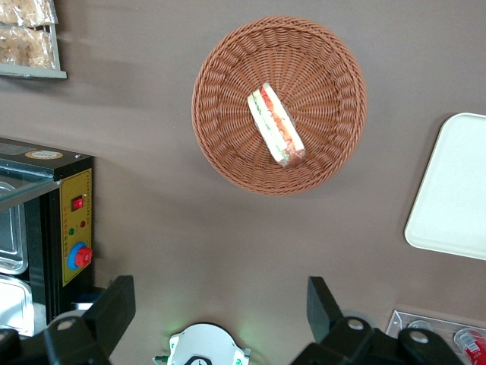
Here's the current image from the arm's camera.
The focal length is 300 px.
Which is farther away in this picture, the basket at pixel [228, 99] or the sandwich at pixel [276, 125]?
Comparing how far the basket at pixel [228, 99] and the sandwich at pixel [276, 125] are from the camera, the farther is the basket.
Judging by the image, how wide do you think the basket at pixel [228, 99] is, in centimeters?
The basket at pixel [228, 99] has a width of 29.0 cm.
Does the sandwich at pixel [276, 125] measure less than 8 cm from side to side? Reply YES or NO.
YES.
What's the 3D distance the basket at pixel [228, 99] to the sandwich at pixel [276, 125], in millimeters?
The distance separating the basket at pixel [228, 99] and the sandwich at pixel [276, 125] is roughly 129 mm.
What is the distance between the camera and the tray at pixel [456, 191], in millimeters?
The range from the camera to the tray at pixel [456, 191] is 552 mm.
